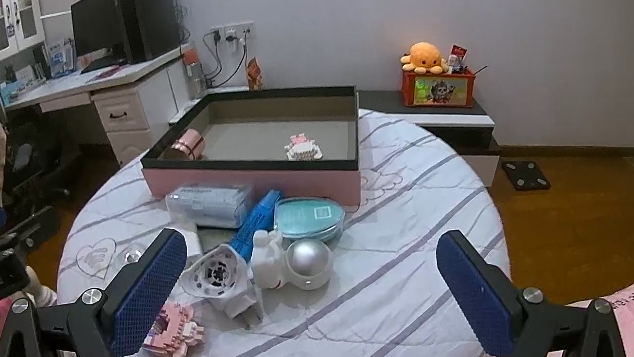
**Question:** Check whether the width of the silver ball near [308, 256] is under 80 millimetres.
**Answer:** Yes.

